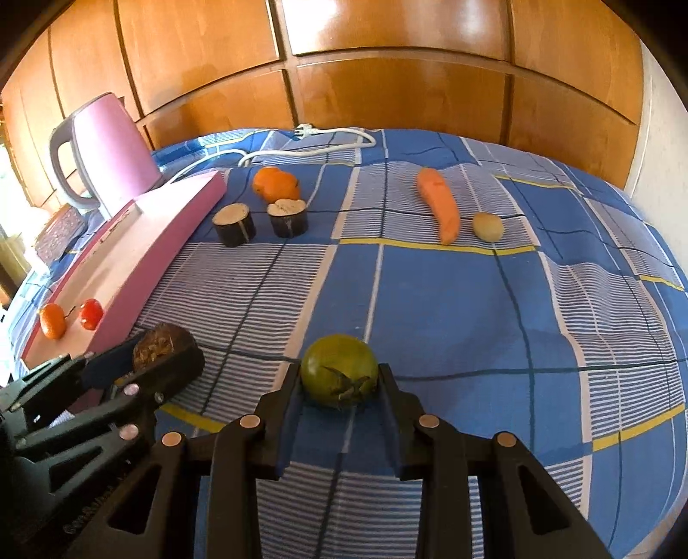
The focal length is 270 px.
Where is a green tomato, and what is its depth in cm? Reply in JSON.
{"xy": [340, 365], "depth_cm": 10.1}
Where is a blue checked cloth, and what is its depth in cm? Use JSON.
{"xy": [548, 334], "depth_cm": 12.4}
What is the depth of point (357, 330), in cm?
14.8
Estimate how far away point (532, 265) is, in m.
0.162
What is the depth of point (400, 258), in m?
0.185
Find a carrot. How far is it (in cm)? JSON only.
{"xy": [433, 189], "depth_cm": 21.2}
